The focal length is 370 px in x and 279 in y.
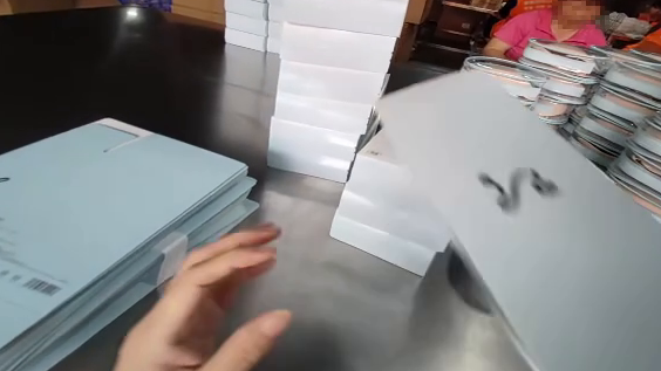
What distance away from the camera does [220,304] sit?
0.300 metres

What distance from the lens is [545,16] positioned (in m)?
1.143

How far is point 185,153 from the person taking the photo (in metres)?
0.518

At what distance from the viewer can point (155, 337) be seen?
0.235m

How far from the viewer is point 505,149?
0.489 feet

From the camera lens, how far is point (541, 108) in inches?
25.07

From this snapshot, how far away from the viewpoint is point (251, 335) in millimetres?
235

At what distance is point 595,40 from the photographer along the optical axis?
1.110 metres

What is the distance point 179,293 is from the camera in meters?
0.240
